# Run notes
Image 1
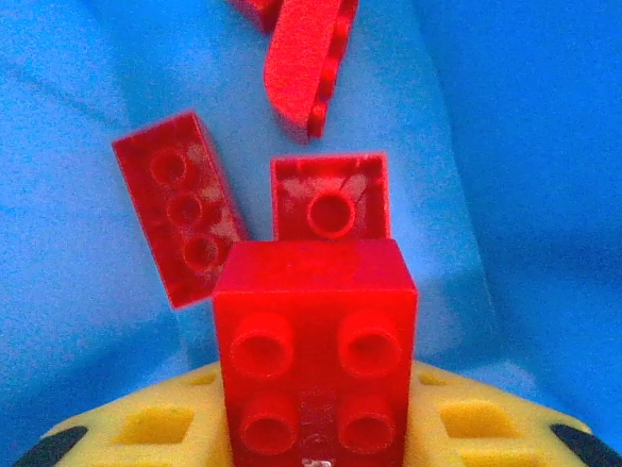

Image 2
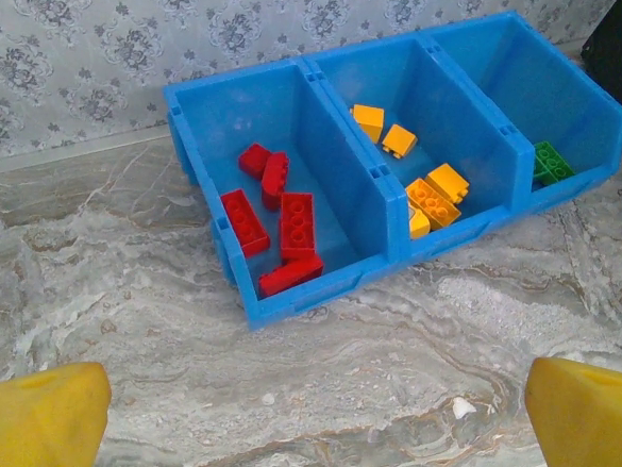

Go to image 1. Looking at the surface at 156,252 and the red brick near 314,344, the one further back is the surface at 156,252.
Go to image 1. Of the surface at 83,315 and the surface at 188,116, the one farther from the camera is the surface at 188,116.
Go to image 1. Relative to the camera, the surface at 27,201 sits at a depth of 10.0 centimetres.
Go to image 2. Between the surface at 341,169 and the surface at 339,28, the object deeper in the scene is the surface at 339,28.
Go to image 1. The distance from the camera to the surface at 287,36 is 12.8 centimetres.
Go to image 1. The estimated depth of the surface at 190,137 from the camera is 14.5 centimetres.
